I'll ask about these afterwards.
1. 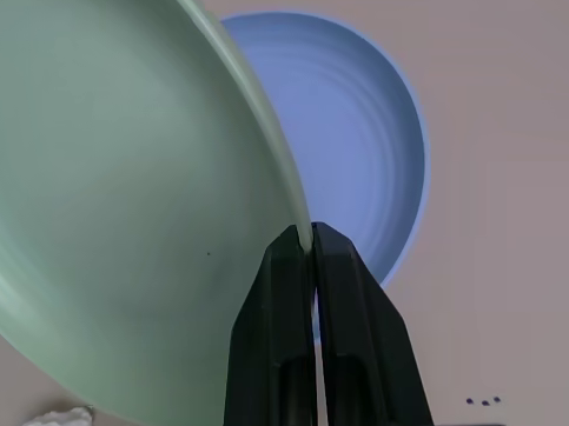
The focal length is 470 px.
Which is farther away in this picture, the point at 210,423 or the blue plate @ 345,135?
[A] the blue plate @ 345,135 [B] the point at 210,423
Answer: A
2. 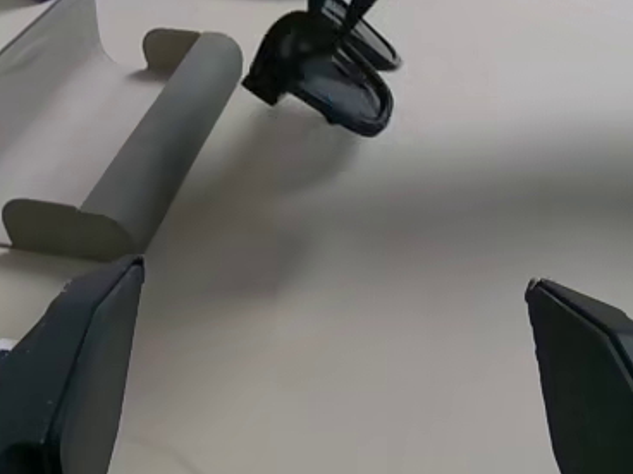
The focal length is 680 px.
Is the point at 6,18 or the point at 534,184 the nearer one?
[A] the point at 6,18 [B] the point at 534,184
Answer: B
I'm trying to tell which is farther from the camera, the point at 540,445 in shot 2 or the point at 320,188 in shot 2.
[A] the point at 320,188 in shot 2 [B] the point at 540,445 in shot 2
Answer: A
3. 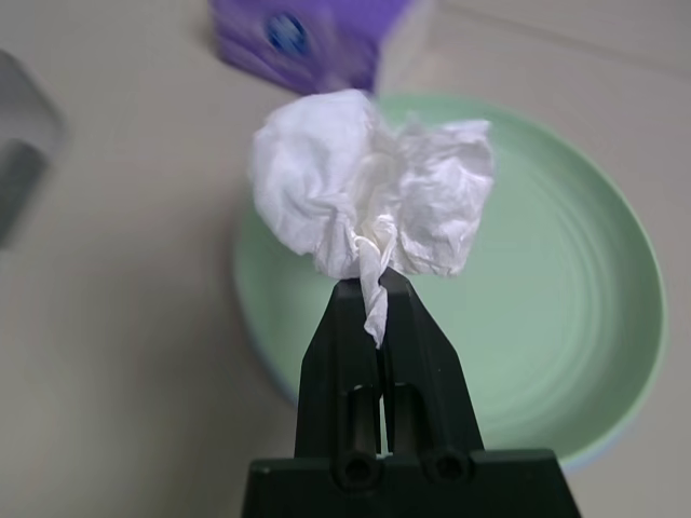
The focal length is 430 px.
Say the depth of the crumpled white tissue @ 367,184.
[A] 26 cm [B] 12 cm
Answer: B
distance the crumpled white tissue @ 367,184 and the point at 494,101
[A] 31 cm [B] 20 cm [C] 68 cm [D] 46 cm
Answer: B
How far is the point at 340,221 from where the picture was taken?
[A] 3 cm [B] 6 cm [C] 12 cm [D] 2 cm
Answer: C
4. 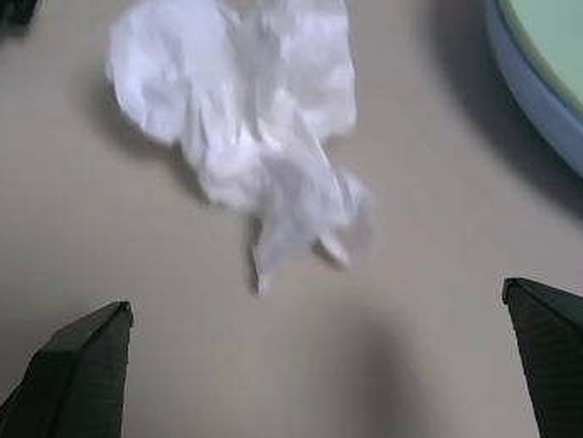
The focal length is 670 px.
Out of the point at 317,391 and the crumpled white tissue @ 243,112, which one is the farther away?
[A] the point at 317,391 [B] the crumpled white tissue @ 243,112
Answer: B
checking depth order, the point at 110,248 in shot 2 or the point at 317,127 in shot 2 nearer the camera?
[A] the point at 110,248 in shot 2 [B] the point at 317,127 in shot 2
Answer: A
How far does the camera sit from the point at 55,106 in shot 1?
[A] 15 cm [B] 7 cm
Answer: A
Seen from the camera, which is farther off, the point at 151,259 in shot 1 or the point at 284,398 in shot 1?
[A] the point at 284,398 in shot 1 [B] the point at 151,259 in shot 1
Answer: B
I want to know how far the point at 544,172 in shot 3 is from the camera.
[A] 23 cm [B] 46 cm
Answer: A
